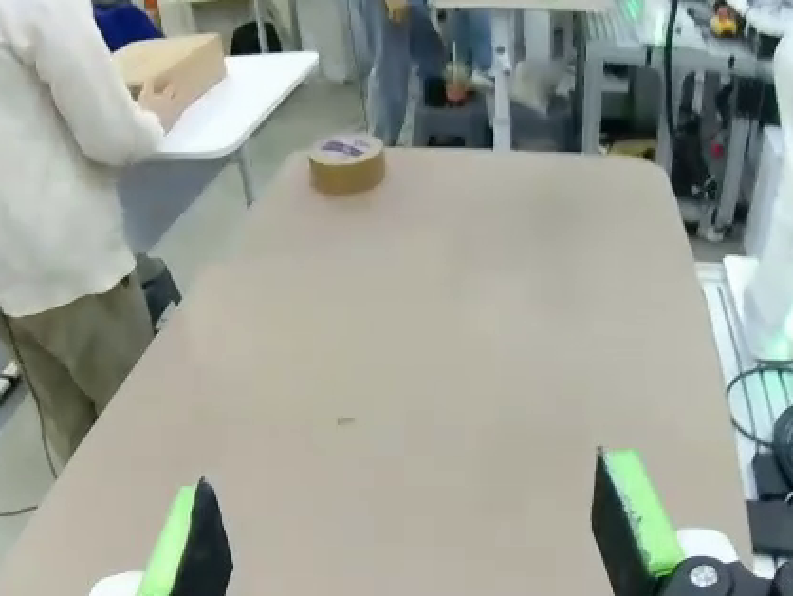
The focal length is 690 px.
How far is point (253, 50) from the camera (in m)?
3.906
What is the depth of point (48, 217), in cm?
90.9
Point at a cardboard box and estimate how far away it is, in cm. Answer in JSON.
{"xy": [188, 63], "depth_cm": 138.2}
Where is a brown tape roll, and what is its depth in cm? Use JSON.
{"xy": [346, 160], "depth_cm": 95.5}
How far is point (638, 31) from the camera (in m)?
2.100
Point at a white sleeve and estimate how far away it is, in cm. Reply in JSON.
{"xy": [112, 130], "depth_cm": 89.1}
